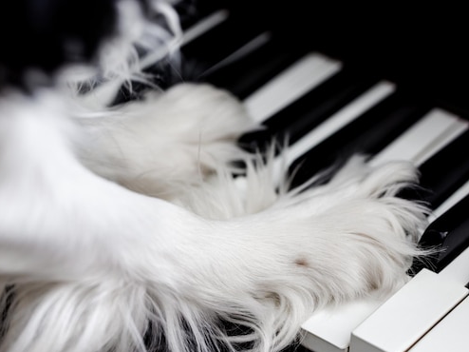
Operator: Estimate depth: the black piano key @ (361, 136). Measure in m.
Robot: about 0.618m
